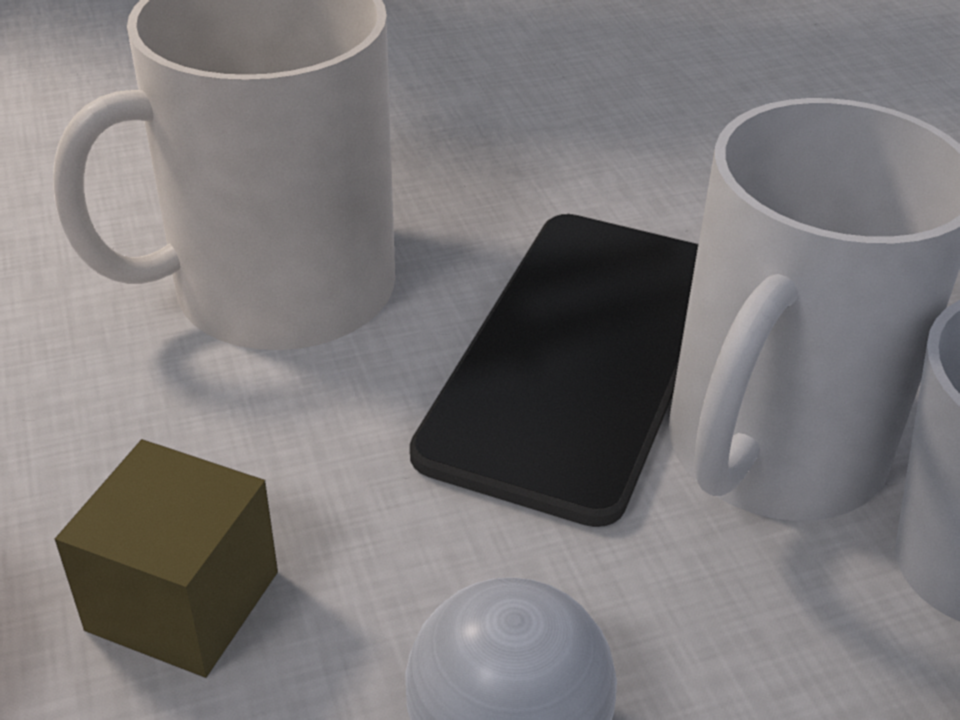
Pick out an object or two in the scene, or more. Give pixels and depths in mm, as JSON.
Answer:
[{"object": "phone", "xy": [566, 374], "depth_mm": 442}]

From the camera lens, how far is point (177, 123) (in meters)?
0.405

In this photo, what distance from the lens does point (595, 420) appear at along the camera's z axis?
16.72 inches

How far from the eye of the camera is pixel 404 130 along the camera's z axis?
1.900 feet

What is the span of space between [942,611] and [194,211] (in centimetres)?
27.6

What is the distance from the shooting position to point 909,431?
0.435 metres

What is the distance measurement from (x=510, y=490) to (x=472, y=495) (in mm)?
15

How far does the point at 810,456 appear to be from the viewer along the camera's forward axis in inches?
15.09

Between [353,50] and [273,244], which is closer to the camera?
[353,50]

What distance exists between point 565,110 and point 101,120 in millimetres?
256

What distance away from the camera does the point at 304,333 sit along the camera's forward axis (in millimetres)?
458

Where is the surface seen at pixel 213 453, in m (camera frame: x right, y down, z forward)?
(-0.091, 0.032, 0.421)

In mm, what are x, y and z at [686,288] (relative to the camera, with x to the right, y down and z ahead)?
(80, -28, 480)

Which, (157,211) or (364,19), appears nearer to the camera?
(364,19)

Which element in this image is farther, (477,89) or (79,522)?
(477,89)

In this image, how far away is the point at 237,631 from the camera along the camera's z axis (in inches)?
14.42

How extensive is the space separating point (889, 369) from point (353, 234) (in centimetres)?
18.9

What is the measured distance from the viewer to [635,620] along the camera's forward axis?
14.66 inches
